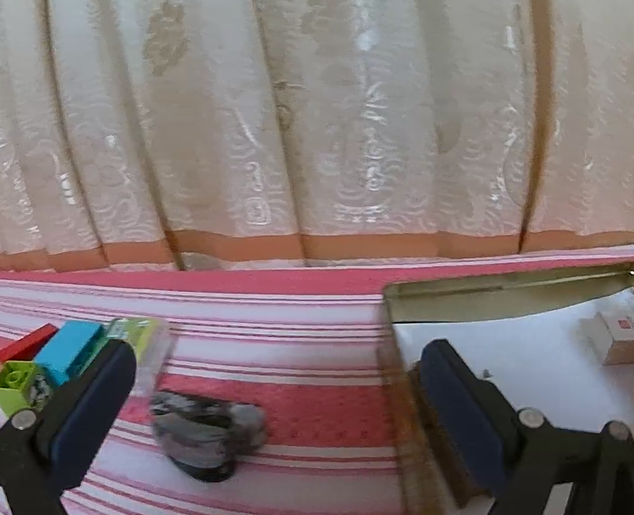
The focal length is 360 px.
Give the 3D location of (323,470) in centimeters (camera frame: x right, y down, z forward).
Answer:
(0.7, 11.7, 17.4)

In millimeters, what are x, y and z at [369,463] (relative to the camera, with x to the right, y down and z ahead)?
(32, 115, 177)

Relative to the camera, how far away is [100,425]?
2.91 inches

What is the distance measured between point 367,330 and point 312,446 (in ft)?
0.401

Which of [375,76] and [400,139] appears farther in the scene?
[400,139]

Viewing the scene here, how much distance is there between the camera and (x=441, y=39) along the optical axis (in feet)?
1.013

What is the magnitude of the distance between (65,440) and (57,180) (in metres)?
0.397

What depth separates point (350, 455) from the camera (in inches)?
7.20

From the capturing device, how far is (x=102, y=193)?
13.55 inches

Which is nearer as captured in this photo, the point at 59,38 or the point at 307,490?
the point at 307,490

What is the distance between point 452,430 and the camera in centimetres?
8.5

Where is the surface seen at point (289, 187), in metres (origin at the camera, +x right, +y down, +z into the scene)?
(-0.028, -0.073, 0.368)

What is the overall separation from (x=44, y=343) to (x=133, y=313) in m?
0.105

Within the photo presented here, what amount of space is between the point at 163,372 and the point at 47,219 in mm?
287

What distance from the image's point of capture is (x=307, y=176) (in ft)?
1.205

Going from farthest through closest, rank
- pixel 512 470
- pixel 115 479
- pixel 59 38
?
pixel 59 38
pixel 115 479
pixel 512 470

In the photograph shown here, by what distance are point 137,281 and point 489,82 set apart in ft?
1.462

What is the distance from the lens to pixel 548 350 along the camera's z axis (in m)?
0.235

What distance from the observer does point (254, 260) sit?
399 mm

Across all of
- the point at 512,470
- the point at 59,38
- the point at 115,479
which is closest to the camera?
the point at 512,470

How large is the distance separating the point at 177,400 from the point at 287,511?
3.49 inches

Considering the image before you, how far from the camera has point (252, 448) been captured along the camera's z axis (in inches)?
7.17

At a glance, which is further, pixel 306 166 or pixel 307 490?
pixel 306 166
